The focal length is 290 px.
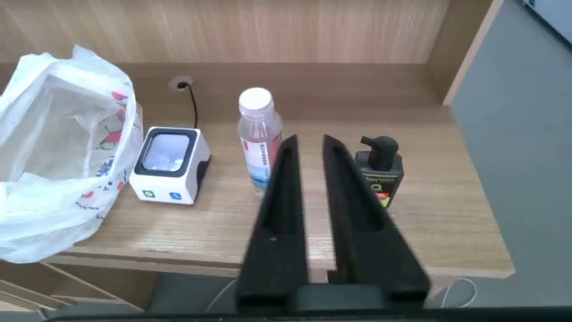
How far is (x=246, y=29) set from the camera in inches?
25.62

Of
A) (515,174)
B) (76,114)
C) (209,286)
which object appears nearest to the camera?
(76,114)

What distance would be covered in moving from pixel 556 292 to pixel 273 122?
4.751 feet

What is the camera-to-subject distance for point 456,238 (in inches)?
17.17

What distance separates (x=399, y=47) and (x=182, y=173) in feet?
1.769

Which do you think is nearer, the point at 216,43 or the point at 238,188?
the point at 238,188

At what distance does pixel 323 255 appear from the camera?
0.424 metres

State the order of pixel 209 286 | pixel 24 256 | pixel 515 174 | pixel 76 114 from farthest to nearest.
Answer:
pixel 515 174 → pixel 209 286 → pixel 76 114 → pixel 24 256

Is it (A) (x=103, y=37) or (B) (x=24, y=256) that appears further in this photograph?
(A) (x=103, y=37)

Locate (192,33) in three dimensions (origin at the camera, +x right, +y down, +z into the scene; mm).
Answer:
(-212, -288, 666)

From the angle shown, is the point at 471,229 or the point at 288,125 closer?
the point at 471,229

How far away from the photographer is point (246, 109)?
32.1 centimetres

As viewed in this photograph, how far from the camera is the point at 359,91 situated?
2.121ft

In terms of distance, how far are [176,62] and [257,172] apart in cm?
48.4

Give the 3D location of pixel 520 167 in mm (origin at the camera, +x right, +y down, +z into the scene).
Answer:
(1198, 42, 1476)

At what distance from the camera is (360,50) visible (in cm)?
67.1

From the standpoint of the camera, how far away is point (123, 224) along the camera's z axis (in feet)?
1.555

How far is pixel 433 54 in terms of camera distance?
25.27 inches

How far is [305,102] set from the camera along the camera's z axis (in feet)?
2.079

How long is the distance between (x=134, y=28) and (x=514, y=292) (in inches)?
61.66

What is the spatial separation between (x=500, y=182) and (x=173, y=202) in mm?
1573

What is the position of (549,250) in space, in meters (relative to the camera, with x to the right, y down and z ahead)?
(1.116, 0.388, 1.227)

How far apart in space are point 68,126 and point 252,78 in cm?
39.0
